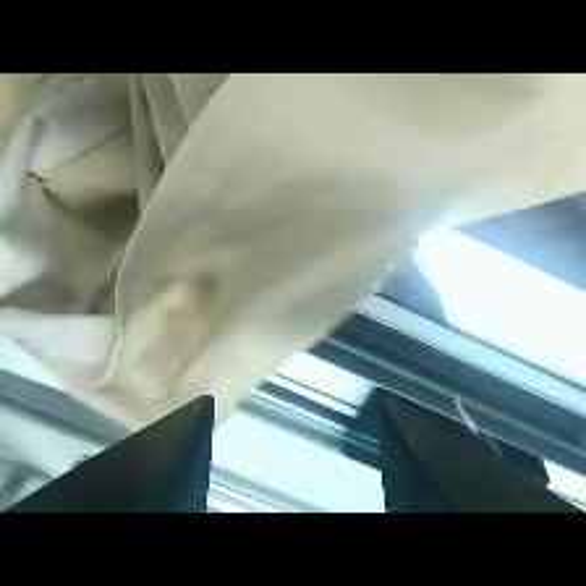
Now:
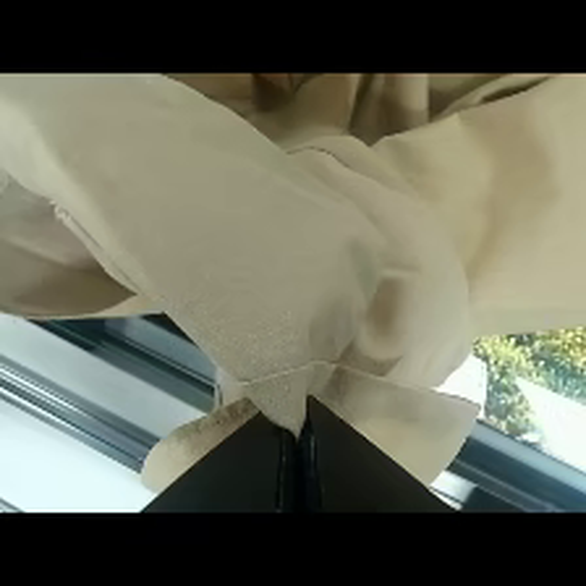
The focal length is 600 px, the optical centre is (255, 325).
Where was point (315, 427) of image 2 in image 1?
on the gripper
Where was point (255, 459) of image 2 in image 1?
on the gripper
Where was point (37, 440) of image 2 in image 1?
out of view
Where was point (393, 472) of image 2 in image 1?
on the gripper
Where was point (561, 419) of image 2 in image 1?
[517, 300]
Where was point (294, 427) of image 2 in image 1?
moved
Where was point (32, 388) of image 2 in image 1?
out of view
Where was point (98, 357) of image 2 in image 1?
out of view
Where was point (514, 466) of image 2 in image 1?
[445, 367]
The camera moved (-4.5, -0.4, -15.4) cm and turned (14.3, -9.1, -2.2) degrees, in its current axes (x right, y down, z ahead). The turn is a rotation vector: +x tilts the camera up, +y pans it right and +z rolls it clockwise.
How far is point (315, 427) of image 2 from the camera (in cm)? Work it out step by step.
Same point in image 1: it moves with the camera, so can't triangulate
Depth by eye ≈ 14.1 cm
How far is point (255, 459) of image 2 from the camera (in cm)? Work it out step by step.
Same point in image 1: it moves with the camera, so can't triangulate
Depth by eye ≈ 12.3 cm
